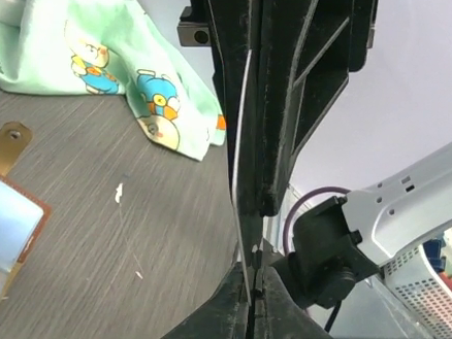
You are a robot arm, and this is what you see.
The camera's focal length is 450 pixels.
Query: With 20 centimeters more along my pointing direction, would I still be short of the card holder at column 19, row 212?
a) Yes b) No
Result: b
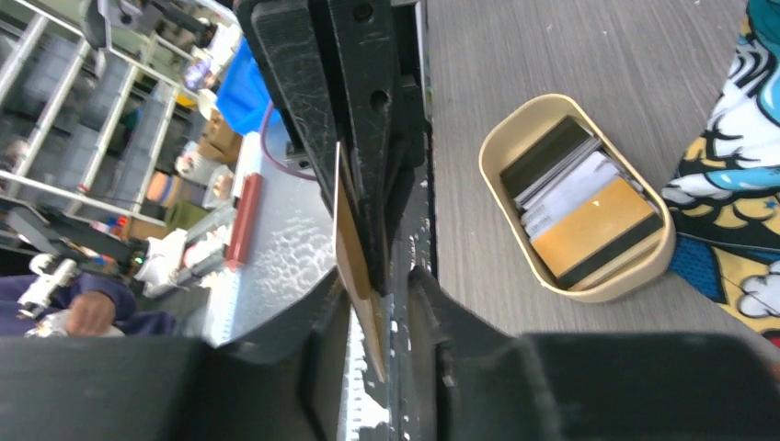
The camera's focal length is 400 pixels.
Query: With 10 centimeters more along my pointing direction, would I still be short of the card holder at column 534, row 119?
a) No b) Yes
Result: b
